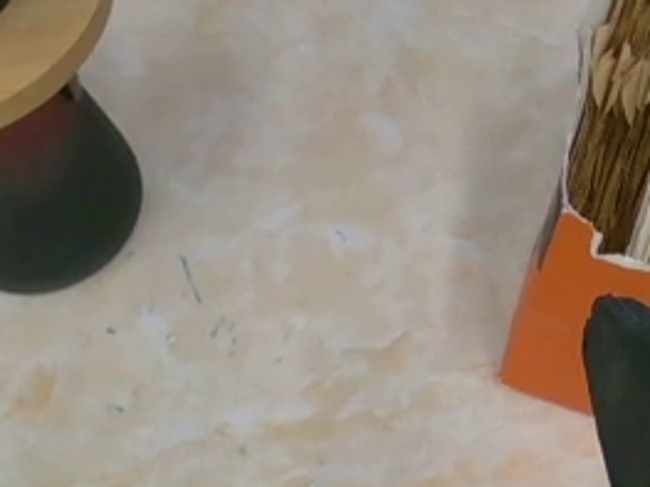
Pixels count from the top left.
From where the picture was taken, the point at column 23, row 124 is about 0.365 m away.
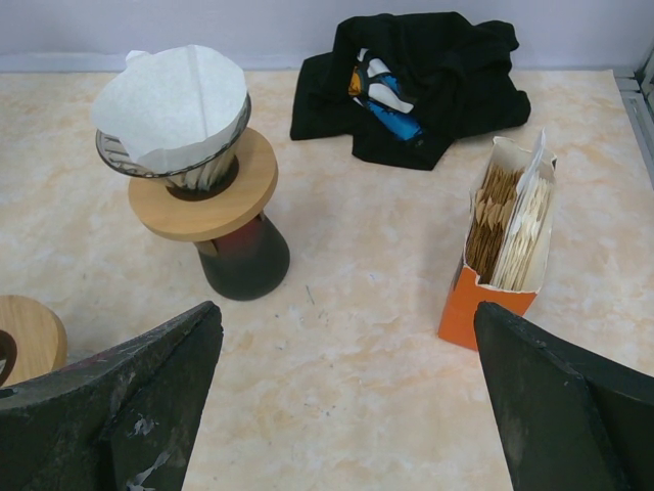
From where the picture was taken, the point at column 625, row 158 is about 0.499 m away.
